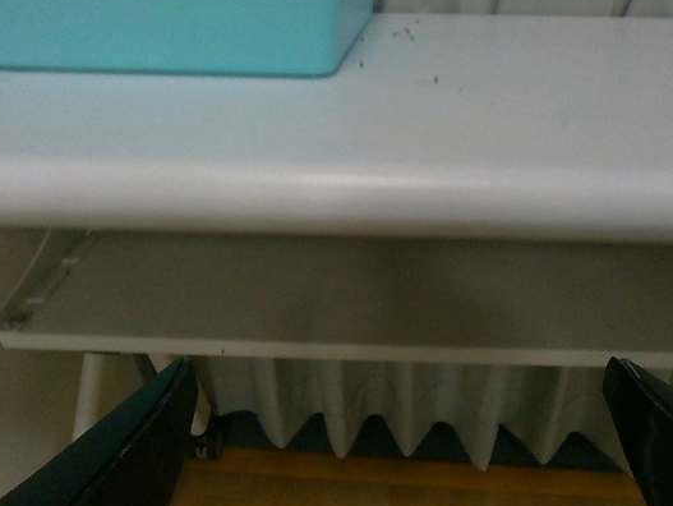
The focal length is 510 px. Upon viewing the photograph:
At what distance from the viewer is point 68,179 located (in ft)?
0.69

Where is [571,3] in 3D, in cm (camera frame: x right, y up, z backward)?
(24.9, 26.5, -53.2)

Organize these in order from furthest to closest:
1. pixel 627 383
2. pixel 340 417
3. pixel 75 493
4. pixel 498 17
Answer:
pixel 340 417 > pixel 498 17 > pixel 627 383 > pixel 75 493

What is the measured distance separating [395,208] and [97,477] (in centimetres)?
15.6

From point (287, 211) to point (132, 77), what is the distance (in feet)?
0.56

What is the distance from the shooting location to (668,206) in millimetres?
205

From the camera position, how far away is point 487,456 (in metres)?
0.89

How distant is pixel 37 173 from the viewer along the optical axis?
0.21 m

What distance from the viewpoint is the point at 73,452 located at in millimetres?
73

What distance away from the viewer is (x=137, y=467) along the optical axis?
0.256 ft

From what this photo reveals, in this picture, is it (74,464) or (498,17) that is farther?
(498,17)

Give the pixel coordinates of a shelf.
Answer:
(323, 312)

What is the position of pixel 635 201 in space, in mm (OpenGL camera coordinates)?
(123, 21, -206)

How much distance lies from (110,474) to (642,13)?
25.66 inches

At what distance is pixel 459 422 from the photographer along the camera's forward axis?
889 mm

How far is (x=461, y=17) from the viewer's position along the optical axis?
1.757 ft

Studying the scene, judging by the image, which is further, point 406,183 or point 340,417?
point 340,417

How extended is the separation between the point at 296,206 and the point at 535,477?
2.882ft
